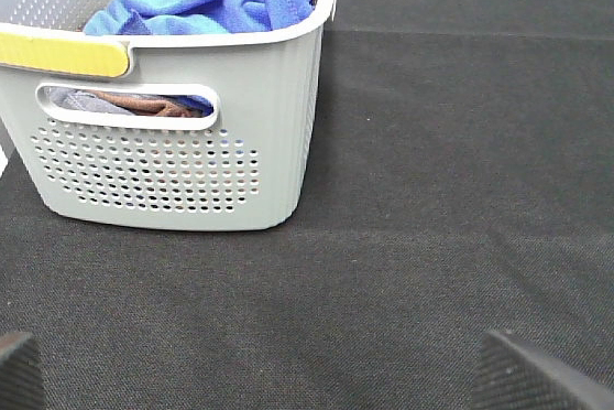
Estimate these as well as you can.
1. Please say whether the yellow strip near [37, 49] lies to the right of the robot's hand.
No
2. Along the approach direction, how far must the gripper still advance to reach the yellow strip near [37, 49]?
Close to 9.7 in.
